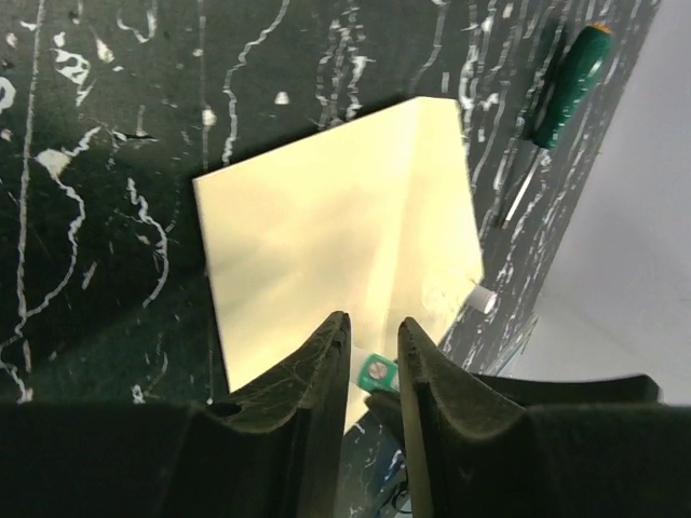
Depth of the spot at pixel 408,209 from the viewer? 244 millimetres
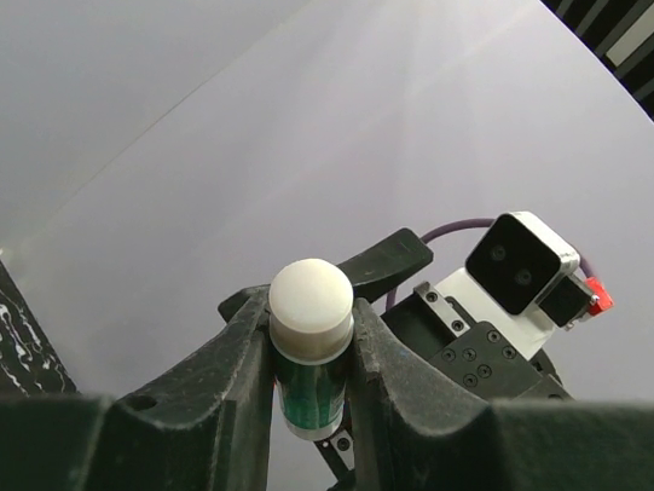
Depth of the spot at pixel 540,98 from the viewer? 767 millimetres
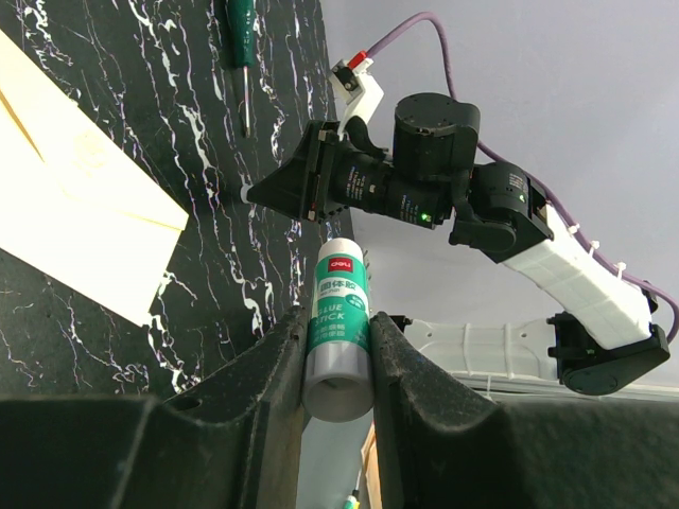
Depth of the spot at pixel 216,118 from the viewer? 473 millimetres
